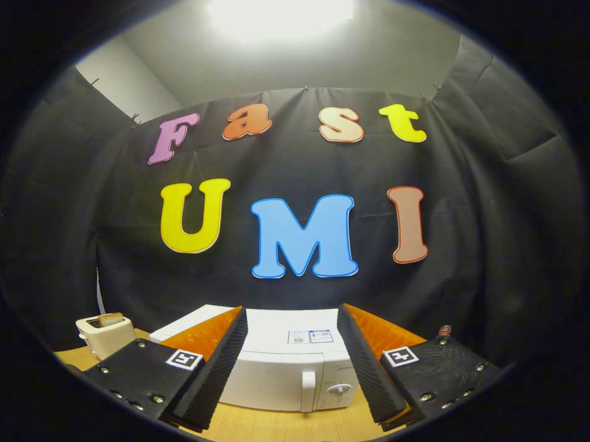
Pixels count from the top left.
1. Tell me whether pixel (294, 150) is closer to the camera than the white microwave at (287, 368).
no
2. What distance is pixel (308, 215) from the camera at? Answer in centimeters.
roughly 61.2 centimeters
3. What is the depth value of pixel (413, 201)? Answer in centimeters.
roughly 60.3 centimeters
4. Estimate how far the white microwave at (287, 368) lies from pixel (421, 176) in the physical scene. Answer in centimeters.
roughly 77.4 centimeters
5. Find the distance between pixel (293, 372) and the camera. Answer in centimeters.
roughly 23.2 centimeters
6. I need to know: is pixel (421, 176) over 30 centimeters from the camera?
yes
